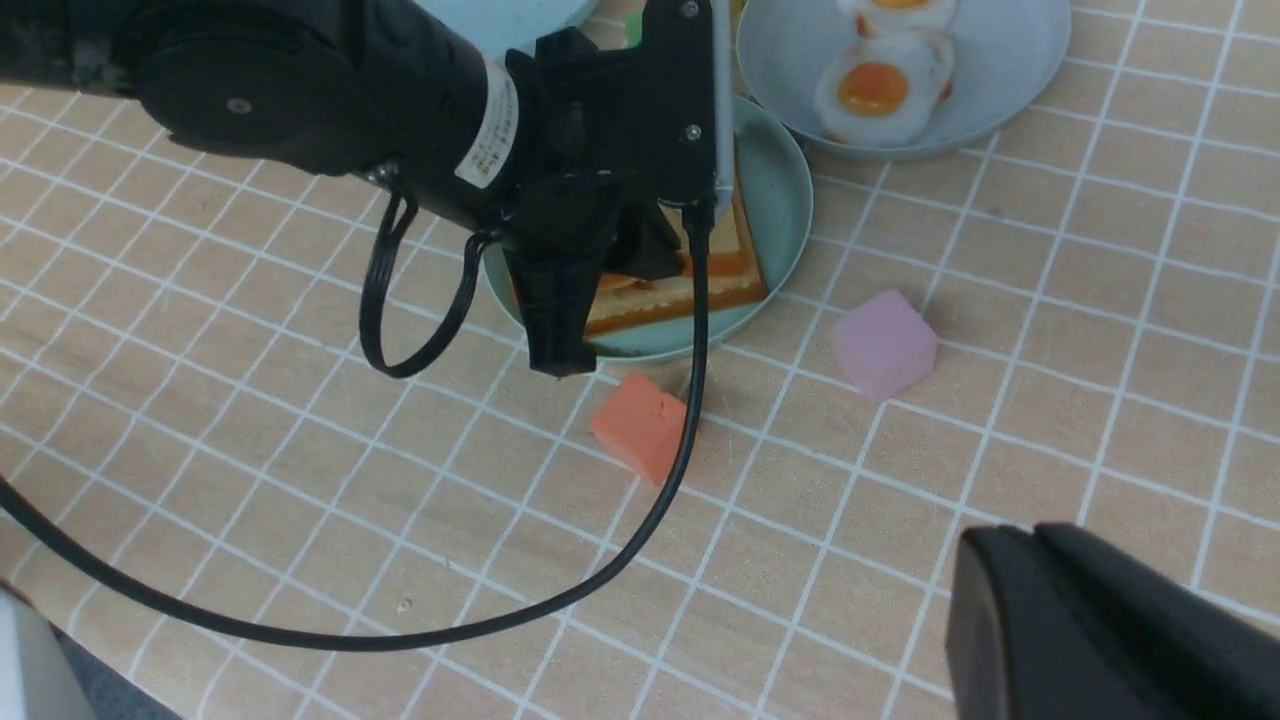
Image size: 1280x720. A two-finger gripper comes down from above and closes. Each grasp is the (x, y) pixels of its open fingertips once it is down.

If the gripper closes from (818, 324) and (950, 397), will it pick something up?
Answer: No

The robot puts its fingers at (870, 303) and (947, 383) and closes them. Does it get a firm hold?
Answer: Yes

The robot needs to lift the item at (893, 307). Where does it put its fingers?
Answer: [[875, 442], [912, 284]]

